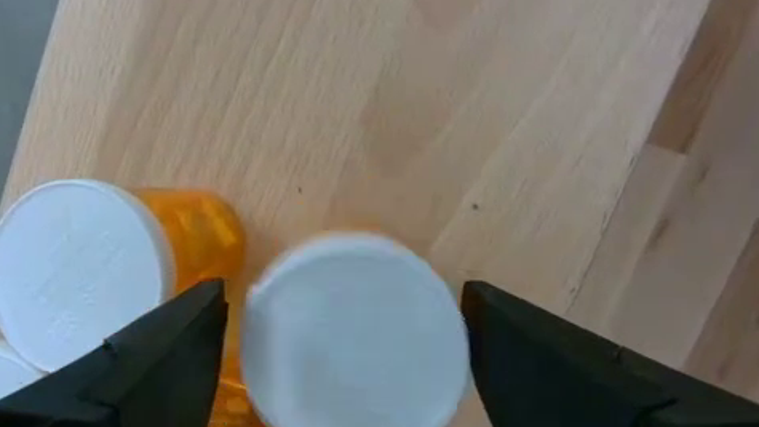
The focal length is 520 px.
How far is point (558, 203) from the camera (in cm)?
15.4
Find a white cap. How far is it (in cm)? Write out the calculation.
Pixel: (350, 347)
Opposite edges: (242, 360), (468, 338)
Apparent span = sqrt((468 - 242)**2 + (360 - 338)**2) = 227 px
Physical span ~ 4.0 cm
Depth = focal length * physical span / apparent span = 520 * 4.0 / 227 = 9.2 cm
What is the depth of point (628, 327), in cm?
29.1
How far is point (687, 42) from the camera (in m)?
0.14
